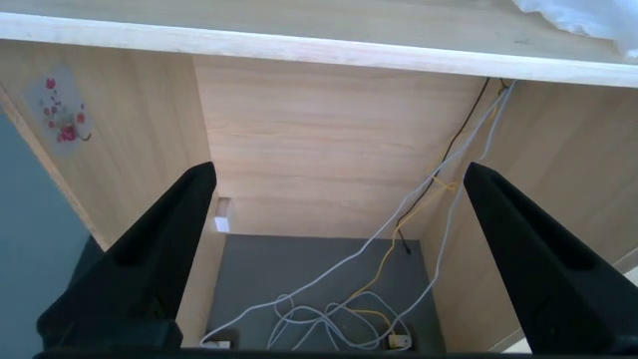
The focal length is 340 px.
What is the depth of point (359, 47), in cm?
21.5
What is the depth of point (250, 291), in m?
1.150
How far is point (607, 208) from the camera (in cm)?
57.5
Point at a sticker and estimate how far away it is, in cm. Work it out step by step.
Location: (52, 96)
Edge pixels: (44, 77), (78, 144)
Size in the image = sqrt((78 - 44)^2 + (144 - 77)^2) = 75 px
Physical size: about 7.7 cm
Distance from the camera = focal length * physical size / size in the image = 340 * 7.7 / 75 = 34.9 cm
